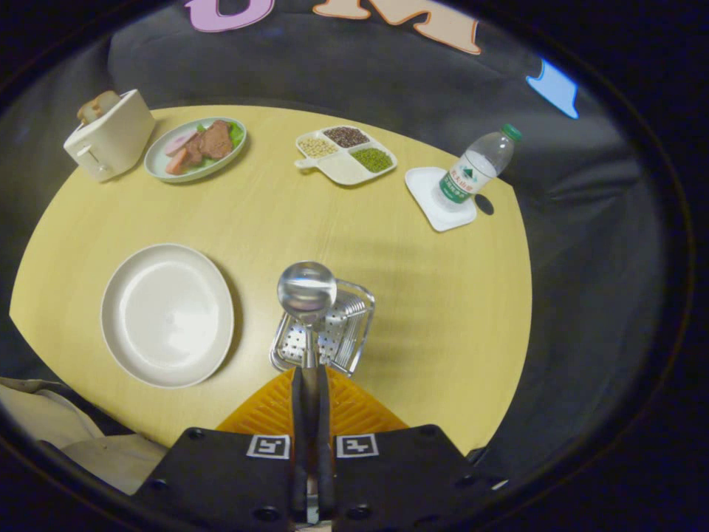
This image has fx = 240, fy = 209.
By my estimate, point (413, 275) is 0.358 m from the camera.
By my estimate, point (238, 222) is 0.327 m from the camera.
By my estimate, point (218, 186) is 0.342 m from the camera.
